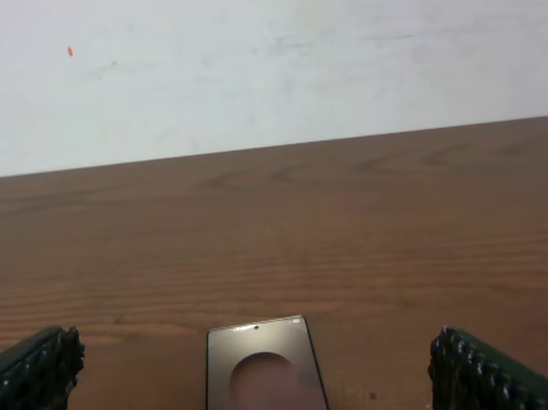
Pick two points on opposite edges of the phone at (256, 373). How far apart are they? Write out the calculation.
Actual size ≈ 7.8 cm
Opposite edges: (207, 373), (320, 373)
Size in pixels = 320 - 207 = 113 px
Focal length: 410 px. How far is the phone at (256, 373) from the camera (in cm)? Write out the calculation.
Distance = focal length * actual size / size in pixels = 410 * 7.8 / 113 = 28.3 cm
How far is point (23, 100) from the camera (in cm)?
56.0
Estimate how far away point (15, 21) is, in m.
0.51
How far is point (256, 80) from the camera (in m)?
0.57
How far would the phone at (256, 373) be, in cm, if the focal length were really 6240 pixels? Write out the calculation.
Distance = focal length * actual size / size in pixels = 6240 * 7.8 / 113 = 430.7 cm
